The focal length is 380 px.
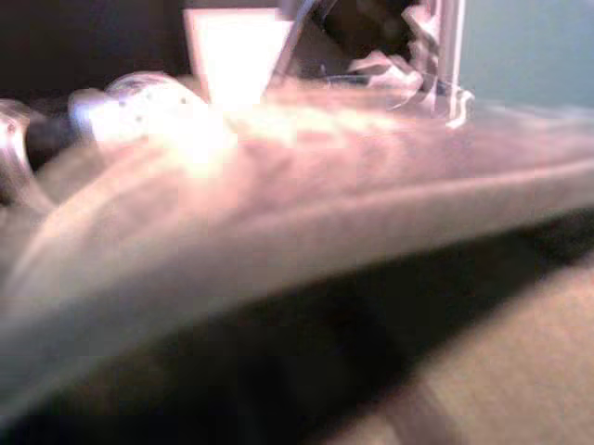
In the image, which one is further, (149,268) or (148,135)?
(148,135)

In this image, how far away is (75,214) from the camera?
0.133 meters

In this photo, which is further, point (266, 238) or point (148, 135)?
point (148, 135)

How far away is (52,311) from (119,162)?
0.081 m

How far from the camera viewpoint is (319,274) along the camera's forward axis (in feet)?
0.449

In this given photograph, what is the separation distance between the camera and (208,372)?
0.145m

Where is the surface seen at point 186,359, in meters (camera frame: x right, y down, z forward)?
(-0.044, 0.056, 0.146)

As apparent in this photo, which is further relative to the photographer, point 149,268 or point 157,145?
point 157,145

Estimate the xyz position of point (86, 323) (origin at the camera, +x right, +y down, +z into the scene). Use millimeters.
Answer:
(-84, 42, 149)

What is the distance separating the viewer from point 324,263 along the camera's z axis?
0.132 meters

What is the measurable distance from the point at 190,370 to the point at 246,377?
2.2cm

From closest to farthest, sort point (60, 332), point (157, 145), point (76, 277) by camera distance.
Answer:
1. point (76, 277)
2. point (60, 332)
3. point (157, 145)

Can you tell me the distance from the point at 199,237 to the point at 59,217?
0.054 meters

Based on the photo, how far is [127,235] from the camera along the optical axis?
4.55 inches

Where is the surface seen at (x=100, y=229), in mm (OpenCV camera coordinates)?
(-63, 4, 120)

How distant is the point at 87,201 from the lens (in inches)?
5.65

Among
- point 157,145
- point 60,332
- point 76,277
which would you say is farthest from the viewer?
point 157,145

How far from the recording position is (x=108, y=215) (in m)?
0.126

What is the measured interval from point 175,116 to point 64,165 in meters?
0.065

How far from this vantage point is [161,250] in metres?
0.123

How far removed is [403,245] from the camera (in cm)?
14.9

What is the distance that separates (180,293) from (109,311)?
0.116ft

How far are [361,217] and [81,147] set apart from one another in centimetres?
16.0
